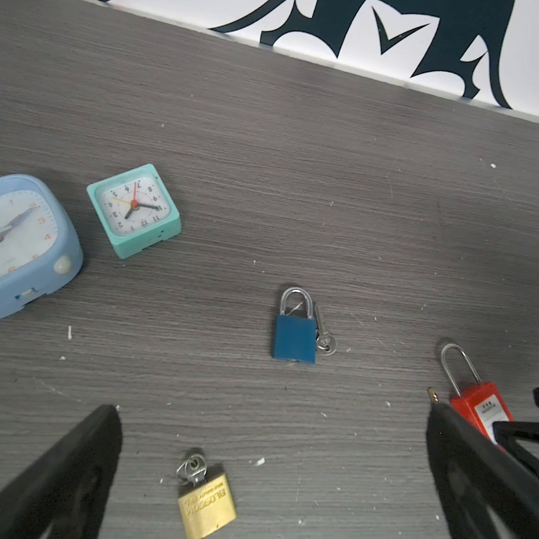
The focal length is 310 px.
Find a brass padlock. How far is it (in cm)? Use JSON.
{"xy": [206, 505], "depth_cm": 21.9}
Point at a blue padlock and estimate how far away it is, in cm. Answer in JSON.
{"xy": [297, 331], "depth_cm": 27.6}
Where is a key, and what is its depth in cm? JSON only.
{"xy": [325, 340], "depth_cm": 28.8}
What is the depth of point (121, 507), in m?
0.216
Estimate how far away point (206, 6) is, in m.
0.435
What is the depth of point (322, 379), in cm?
27.8
